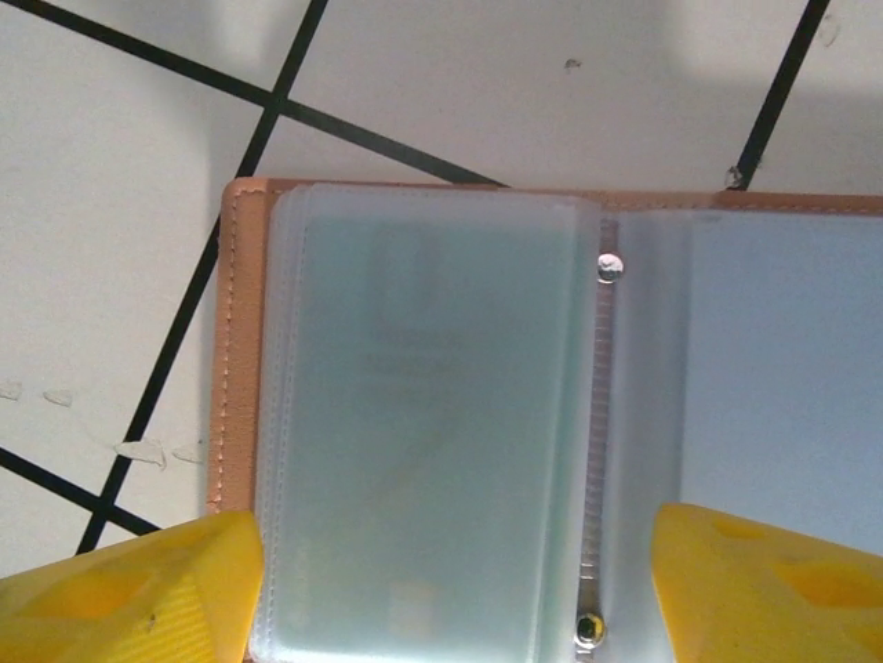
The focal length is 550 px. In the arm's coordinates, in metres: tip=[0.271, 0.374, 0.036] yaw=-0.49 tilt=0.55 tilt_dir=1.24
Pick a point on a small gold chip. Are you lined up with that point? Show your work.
Small gold chip: at (414, 604)
Where the gripper would land: (459, 520)
Error right in the image ≈ -0.009 m
Error up in the image ≈ -0.016 m
Image right, in the arm's axes = (cos(yaw), sin(yaw)) = (cos(-0.49), sin(-0.49)) = (0.882, -0.471)
Image up, in the arm's axes = (-sin(yaw), cos(yaw)) = (0.471, 0.882)
Move = error right · image right + error up · image up = -0.009 · (0.882, -0.471) + (-0.016) · (0.471, 0.882) = (-0.015, -0.010) m
Goal = tip + move = (0.271, 0.374) + (-0.015, -0.010) = (0.256, 0.364) m
Length of the move = √((-0.015)² + (-0.010)²) = 0.018 m
Lined up (within 0.02 m)? 0.018 < 0.02, so yes
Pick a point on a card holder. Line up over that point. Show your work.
Card holder: at (414, 416)
Where the gripper would land: (459, 520)
Error right in the image ≈ -0.007 m
Error up in the image ≈ 0.020 m
Image right, in the arm's axes = (cos(yaw), sin(yaw)) = (cos(-0.49), sin(-0.49)) = (0.882, -0.471)
Image up, in the arm's axes = (-sin(yaw), cos(yaw)) = (0.471, 0.882)
Move = error right · image right + error up · image up = -0.007 · (0.882, -0.471) + 0.020 · (0.471, 0.882) = (0.003, 0.021) m
Goal = tip + move = (0.271, 0.374) + (0.003, 0.021) = (0.274, 0.395) m
Length of the move = √(0.003² + 0.021²) = 0.021 m
Already lined up (within 0.02 m)? 0.021 ≥ 0.02, so no
